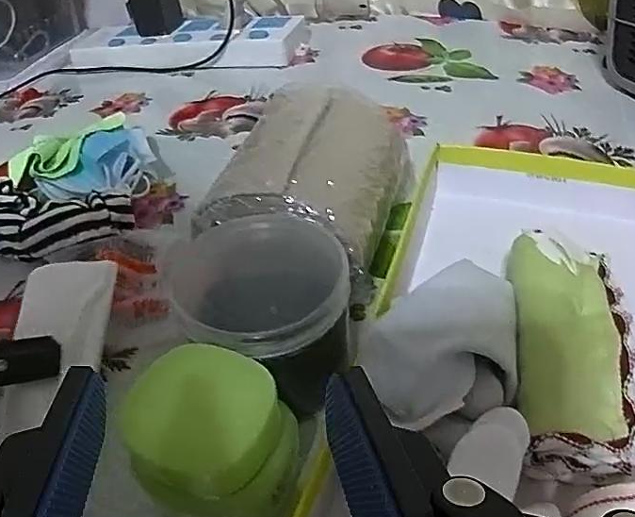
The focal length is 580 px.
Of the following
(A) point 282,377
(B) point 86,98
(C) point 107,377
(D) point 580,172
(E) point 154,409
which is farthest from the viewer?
(B) point 86,98

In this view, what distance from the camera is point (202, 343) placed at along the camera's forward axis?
20.4 cm

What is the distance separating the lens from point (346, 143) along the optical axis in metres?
0.286

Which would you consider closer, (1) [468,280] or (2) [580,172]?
(1) [468,280]

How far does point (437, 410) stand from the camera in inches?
7.36

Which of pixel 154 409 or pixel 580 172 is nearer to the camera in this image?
pixel 154 409

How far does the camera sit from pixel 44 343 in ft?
0.750

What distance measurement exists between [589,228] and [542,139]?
0.102 meters

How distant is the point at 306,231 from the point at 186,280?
0.053 metres

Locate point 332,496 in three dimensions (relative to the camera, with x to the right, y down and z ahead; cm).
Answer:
(0.8, 8.3, 19.2)

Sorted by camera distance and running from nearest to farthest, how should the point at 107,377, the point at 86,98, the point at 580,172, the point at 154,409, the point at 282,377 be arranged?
the point at 154,409 < the point at 282,377 < the point at 107,377 < the point at 580,172 < the point at 86,98

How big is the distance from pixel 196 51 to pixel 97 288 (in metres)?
0.350

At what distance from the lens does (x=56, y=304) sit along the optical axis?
0.249m

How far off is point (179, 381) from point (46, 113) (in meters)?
0.427

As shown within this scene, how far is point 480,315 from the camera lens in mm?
210

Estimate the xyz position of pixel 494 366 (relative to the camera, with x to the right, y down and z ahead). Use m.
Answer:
(0.063, 0.038, 0.197)

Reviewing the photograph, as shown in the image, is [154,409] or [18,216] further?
[18,216]

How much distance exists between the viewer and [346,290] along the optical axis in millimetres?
216

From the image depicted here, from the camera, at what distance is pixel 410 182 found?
1.113ft

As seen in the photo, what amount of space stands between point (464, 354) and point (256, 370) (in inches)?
2.82

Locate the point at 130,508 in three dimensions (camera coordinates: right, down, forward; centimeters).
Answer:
(-7.2, 10.2, 21.0)

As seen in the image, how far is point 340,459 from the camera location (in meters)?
0.110

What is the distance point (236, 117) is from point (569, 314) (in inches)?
12.39
